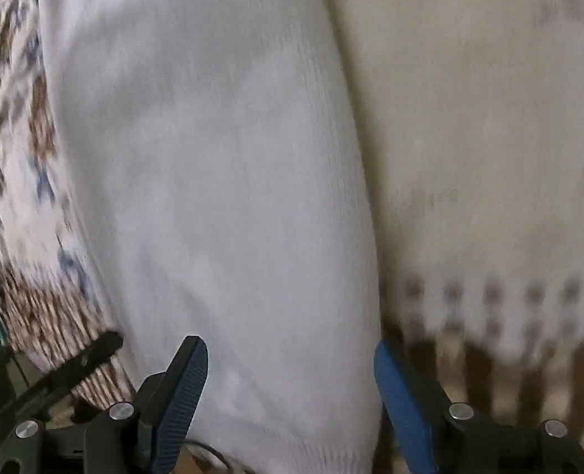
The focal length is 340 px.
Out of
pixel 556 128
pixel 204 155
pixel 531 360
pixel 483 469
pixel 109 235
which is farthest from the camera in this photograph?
pixel 109 235

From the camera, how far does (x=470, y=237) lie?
16.0cm

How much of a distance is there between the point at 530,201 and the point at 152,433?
179 mm

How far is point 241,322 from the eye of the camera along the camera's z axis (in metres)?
0.23

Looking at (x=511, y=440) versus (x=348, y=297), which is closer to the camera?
(x=511, y=440)

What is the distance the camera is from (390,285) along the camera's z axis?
0.623 feet

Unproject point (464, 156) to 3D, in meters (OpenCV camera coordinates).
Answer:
(0.083, -0.040, 0.149)

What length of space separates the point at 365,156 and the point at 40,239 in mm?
492

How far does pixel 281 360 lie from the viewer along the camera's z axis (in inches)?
8.73

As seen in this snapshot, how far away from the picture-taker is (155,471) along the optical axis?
5.9 centimetres

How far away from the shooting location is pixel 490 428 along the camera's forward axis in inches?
2.52

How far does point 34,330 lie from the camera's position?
546mm

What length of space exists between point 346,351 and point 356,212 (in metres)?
0.08

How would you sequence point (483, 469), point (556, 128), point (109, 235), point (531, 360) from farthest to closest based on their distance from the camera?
1. point (109, 235)
2. point (531, 360)
3. point (556, 128)
4. point (483, 469)

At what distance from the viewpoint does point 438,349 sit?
183 mm

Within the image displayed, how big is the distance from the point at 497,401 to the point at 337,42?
233mm

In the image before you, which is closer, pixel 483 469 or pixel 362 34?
pixel 483 469

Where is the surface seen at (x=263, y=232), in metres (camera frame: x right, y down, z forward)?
(-0.017, -0.003, 0.206)

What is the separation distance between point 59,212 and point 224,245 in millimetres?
296

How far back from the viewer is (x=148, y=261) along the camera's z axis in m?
0.27

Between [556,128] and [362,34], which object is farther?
[362,34]

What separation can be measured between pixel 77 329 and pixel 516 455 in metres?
0.51

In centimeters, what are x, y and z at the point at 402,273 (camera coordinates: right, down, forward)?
(6.2, 2.0, 18.4)
